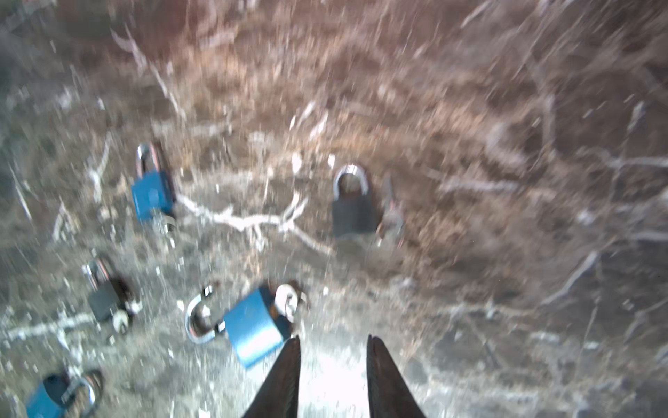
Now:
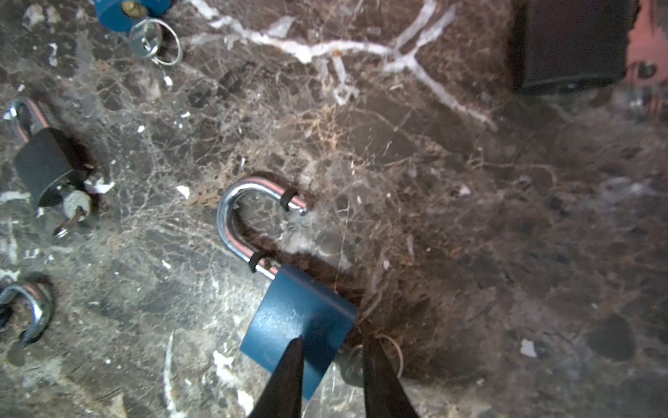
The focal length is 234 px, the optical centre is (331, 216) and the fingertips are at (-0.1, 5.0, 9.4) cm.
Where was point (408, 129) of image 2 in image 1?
[293, 260]
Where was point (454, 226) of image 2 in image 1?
[323, 312]
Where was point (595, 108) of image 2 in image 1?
[378, 242]
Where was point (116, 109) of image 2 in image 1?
[144, 260]
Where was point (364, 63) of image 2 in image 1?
[269, 228]
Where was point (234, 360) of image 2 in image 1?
[211, 413]
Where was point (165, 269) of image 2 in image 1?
[169, 356]
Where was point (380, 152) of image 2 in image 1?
[281, 272]
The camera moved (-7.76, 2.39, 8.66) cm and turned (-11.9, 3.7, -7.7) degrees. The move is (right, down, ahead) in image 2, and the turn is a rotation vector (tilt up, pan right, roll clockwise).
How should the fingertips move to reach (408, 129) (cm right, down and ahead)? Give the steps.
Match in image 1: (293, 260)
Lens distortion: small
With the camera's turn undone = (293, 260) rotated by (11.9, -3.7, 7.7) degrees = (276, 205)
Shift in x = 276 − 408 = -132 px
Pixels from centre = 276 − 331 = -55 px
Depth = (focal length × move right − pixels from centre × move ahead) / shift = (234 × (-7.76) − (-55) × 8.66) / (-132) = (-1815.84 − (-476.3)) / (-132) = -1339.54 / (-132) = 10.1 cm
Right of the camera ≈ 3.4 cm
Down from the camera ≈ -3.6 cm
Offset = (right, down, depth) − fingertips = (3.4, -3.6, 10.1) − (-0.1, 5.0, 9.4) = (3.5, -8.6, 0.7) cm
If I closed now, would that point be between the fingertips? no
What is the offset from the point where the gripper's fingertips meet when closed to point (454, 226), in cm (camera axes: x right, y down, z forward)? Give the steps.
Match in image 1: (323, 312)
Lens distortion: small
With the camera's turn undone = (323, 312) rotated by (11.9, -3.7, 7.7) degrees = (300, 257)
Shift in x = 300 − 454 = -154 px
Pixels from centre = 300 − 331 = -31 px
Depth = (focal length × move right − pixels from centre × move ahead) / shift = (234 × (-7.76) − (-31) × 8.66) / (-154) = (-1815.84 − (-268.46)) / (-154) = -1547.38 / (-154) = 10.0 cm
Right of the camera = (x − centre x) × depth / focal length = (454 − 331) × 10.0 / 234 = 5.3 cm
Down from the camera = (y − centre y) × depth / focal length = (226 − 216) × 10.0 / 234 = 0.4 cm
Offset = (right, down, depth) − fingertips = (5.3, 0.4, 10.0) − (-0.1, 5.0, 9.4) = (5.4, -4.6, 0.6) cm
If I closed now, would that point be between the fingertips? no
